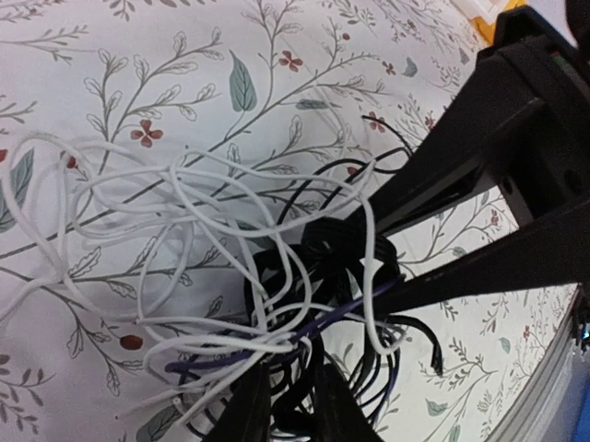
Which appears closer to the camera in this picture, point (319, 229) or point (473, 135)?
point (473, 135)

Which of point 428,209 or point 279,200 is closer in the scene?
point 428,209

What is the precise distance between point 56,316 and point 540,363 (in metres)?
0.429

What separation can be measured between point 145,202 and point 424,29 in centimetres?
28.6

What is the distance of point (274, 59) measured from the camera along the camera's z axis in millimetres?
150

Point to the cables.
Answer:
(341,244)

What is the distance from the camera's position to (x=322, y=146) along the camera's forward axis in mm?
153

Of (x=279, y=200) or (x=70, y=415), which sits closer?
(x=70, y=415)

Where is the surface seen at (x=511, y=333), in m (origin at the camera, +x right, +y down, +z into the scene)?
(0.197, 0.105, 0.222)

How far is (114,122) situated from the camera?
0.107 metres

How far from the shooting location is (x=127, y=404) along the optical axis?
9.0 cm

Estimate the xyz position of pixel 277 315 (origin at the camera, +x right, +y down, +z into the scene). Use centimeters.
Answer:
(-0.5, 3.4, 10.3)

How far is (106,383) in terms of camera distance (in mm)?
88

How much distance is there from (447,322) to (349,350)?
0.082 m

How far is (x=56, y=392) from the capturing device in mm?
78

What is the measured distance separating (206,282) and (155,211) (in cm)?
3.3

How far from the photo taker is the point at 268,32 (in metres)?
0.153

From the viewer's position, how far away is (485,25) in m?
0.325
